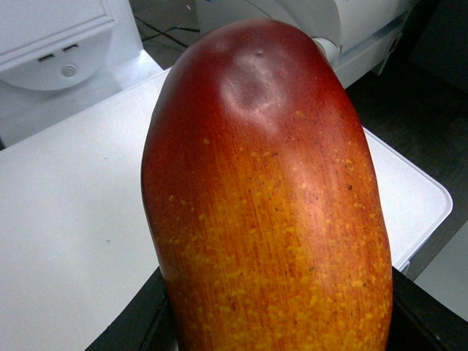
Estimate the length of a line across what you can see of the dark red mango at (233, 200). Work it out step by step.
Physical span ≈ 5.6 cm
Edges: (147, 218), (374, 173)
Apparent span = √((374 − 147)² + (218 − 173)²) = 231 px
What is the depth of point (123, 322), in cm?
6.5
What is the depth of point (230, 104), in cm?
6.4
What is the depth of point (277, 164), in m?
0.061
